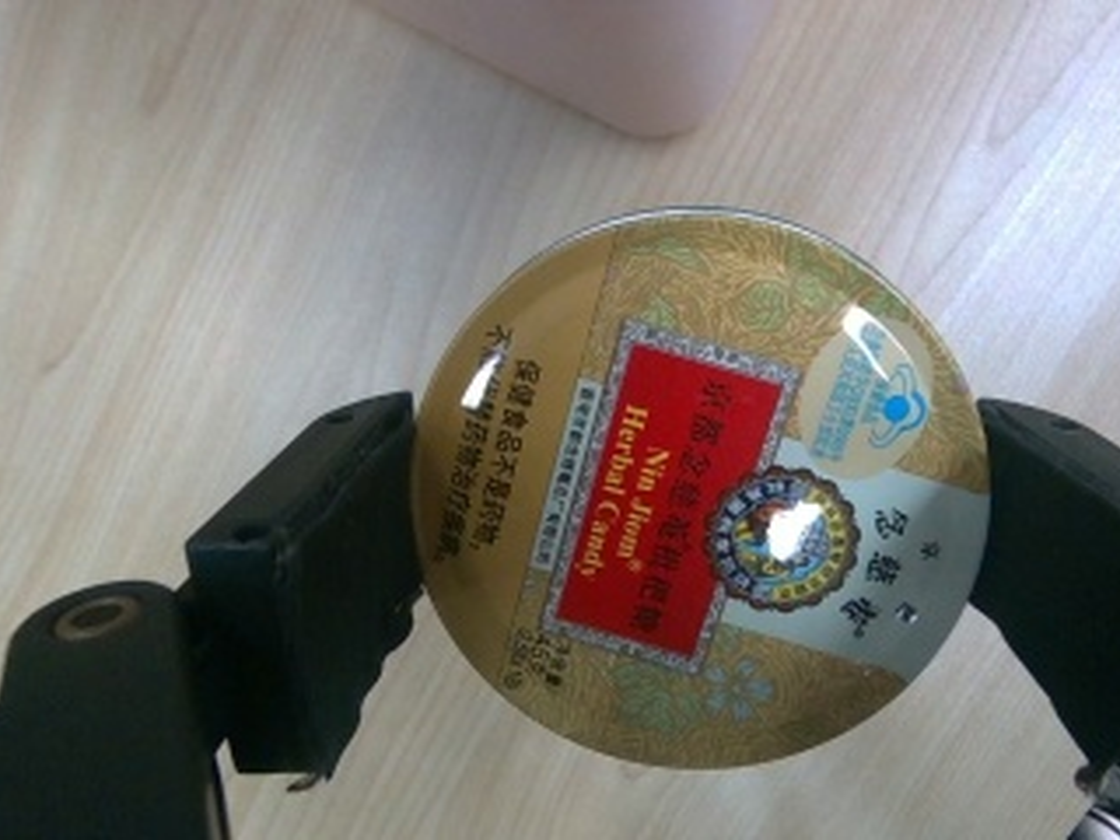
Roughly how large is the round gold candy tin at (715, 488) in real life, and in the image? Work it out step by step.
True span ≈ 6.7 cm
Endpoints: (414, 488), (985, 488)
Span in the image = 985 − 414 = 571 px
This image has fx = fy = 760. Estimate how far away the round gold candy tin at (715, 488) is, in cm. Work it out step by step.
Distance = focal length × true span / span in the image = 760 × 6.7 / 571 = 8.9 cm
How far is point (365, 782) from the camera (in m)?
0.26
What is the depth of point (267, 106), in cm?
22.5
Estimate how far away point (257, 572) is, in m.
0.07
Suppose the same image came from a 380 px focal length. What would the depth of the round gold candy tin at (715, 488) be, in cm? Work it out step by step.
Distance = focal length × true span / span in the image = 380 × 6.7 / 571 = 4.5 cm
